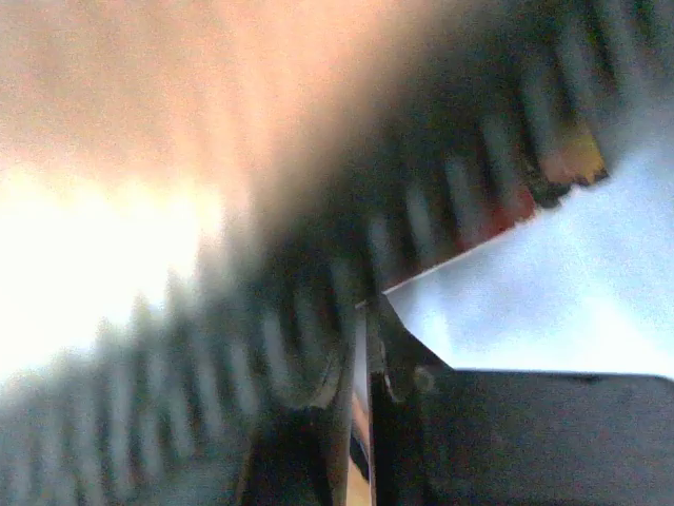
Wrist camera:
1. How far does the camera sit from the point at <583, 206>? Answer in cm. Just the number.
15.2
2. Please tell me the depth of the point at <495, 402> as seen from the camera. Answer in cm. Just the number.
3.3
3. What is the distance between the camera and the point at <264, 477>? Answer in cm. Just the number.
4.0
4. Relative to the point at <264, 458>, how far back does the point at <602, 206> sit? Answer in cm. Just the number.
10.9
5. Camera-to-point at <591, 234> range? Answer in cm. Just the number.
15.2
